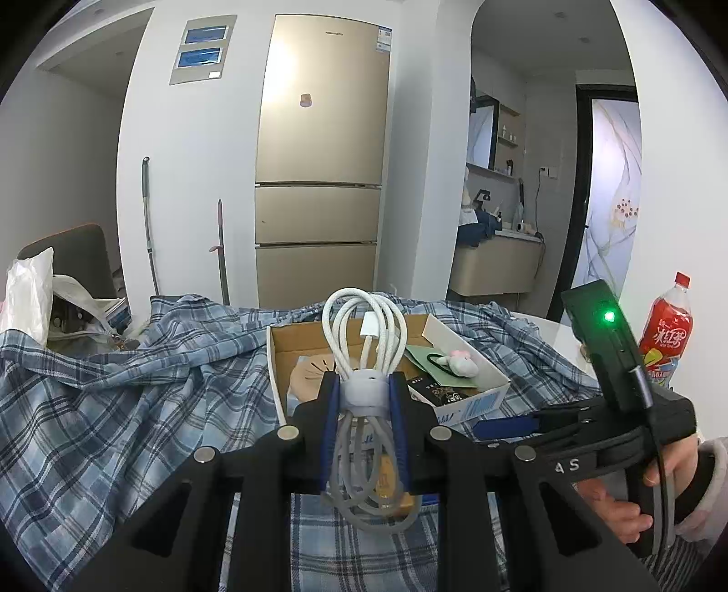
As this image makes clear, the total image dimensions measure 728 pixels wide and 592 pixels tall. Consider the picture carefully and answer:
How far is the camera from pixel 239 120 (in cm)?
117.2

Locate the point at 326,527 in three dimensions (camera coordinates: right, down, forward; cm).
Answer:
(-2.8, 15.9, 15.5)

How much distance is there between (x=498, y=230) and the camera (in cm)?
148.0

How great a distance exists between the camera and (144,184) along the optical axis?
1099mm

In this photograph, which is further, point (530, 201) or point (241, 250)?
point (530, 201)

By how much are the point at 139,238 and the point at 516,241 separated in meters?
2.294

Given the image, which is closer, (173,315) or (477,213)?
(173,315)

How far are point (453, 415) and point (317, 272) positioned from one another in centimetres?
100.2

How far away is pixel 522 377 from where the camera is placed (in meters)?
0.347

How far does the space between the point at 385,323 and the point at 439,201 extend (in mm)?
1343

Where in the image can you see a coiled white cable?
[364,328]

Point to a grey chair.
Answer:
[78,255]

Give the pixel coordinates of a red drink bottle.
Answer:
[667,332]

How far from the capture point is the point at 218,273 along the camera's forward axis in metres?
1.487

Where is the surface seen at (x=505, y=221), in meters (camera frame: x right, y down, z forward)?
(1.149, -0.696, 1.989)

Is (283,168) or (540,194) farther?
(540,194)

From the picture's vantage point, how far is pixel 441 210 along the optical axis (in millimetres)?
1331

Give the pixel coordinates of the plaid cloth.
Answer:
(114, 400)

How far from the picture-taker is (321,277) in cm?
119.3

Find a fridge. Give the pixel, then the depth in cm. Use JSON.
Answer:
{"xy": [319, 182], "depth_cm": 102.4}

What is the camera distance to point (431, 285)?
150.2 centimetres

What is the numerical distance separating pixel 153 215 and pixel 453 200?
1.679 m
